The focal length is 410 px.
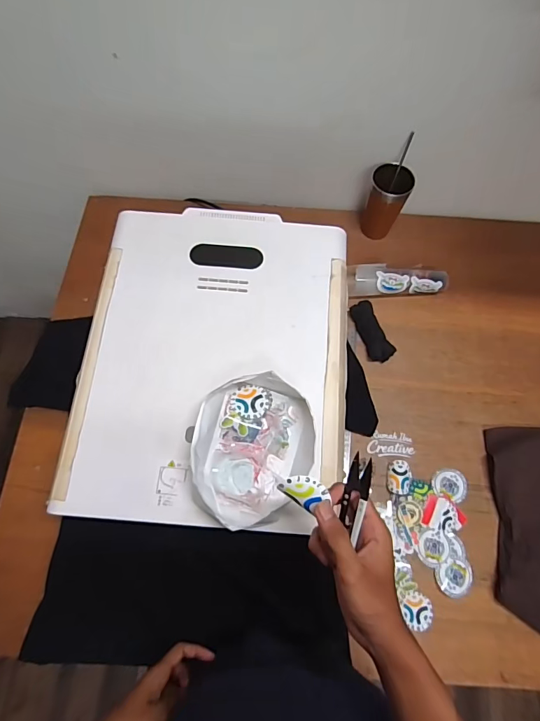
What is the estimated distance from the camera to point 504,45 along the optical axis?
0.719 meters

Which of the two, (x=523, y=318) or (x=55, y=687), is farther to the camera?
(x=55, y=687)

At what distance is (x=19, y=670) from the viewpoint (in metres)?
1.259

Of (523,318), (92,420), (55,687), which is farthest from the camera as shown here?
(55,687)

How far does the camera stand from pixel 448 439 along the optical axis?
0.762m

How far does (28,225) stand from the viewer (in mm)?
1680

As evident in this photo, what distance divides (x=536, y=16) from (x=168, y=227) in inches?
27.93

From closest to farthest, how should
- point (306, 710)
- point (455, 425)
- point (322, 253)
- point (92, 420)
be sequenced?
point (306, 710), point (92, 420), point (322, 253), point (455, 425)

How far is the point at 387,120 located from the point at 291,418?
697 mm

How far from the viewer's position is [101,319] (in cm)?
64.5

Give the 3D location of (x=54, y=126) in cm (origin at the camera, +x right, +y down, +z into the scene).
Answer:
(-88.2, -96.0, 166.1)

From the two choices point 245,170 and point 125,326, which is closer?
point 125,326

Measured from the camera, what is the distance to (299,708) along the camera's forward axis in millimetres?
382

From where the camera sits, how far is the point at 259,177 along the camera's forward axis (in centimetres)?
100.8

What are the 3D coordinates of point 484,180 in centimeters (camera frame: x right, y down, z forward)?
(47.1, -39.4, 88.9)

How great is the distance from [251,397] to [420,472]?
0.371 metres

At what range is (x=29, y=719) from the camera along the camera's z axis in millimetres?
1207

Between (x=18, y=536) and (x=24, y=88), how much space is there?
167.0cm

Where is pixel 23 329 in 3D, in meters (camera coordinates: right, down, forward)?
(-1.040, -0.131, 1.708)

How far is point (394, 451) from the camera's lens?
2.464 feet

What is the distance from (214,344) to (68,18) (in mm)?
1500

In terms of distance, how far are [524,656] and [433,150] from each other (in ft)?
3.125

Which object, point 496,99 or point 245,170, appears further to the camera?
point 245,170
